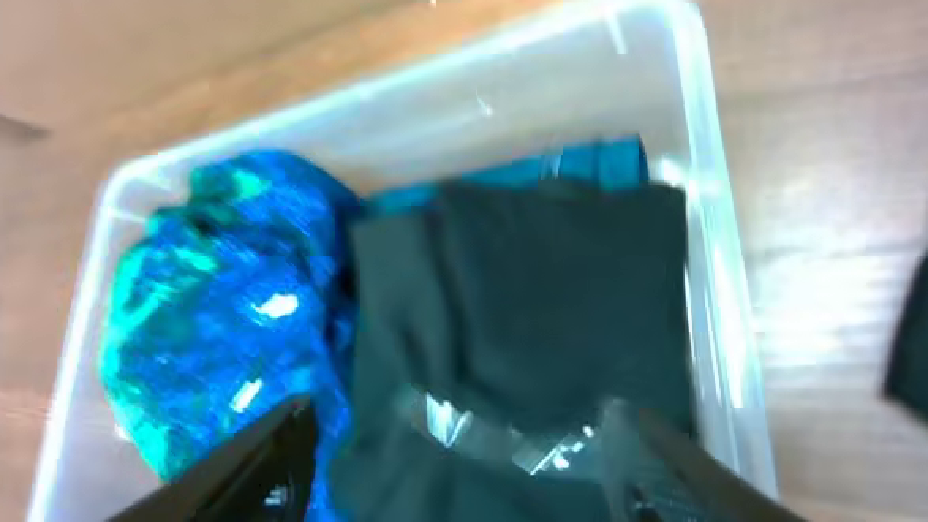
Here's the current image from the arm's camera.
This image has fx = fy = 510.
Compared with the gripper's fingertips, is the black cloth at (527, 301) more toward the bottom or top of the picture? Top
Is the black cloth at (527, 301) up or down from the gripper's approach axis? down
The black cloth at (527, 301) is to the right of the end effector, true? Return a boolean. True
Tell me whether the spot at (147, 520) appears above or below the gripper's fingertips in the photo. Below
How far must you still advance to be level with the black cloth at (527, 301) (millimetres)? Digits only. 141
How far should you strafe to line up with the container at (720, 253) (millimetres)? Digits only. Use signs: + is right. 90
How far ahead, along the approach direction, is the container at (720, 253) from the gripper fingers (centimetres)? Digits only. 9
